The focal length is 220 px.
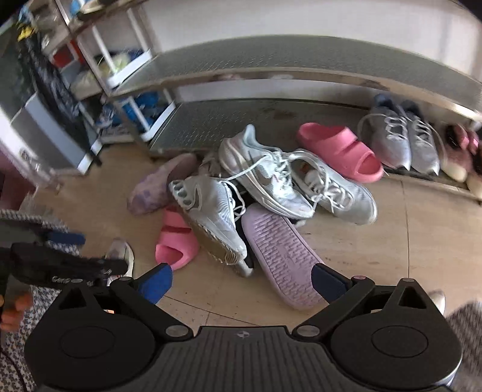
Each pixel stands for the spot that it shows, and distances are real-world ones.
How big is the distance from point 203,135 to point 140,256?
1.402 feet

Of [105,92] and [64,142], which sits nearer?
[105,92]

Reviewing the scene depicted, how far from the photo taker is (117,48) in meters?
0.603

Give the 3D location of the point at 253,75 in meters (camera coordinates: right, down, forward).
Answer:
(0.015, -0.272, 0.384)

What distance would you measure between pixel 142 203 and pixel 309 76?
53.3 centimetres

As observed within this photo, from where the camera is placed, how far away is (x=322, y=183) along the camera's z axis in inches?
17.11

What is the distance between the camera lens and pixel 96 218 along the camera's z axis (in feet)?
2.225

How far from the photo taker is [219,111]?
759 mm

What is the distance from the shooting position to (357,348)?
0.145 ft

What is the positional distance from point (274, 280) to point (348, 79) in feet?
1.334

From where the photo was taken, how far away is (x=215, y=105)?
0.787 metres

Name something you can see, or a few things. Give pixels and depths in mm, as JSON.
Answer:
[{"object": "low metal shelf", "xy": [210, 120], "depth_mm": 738}]

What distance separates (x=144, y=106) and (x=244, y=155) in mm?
613

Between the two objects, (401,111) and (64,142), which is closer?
(401,111)

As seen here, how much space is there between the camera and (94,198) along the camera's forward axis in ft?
2.428

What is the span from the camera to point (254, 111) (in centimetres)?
72.2

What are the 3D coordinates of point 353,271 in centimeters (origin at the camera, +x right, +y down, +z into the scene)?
(24.0, 13.6, 43.9)
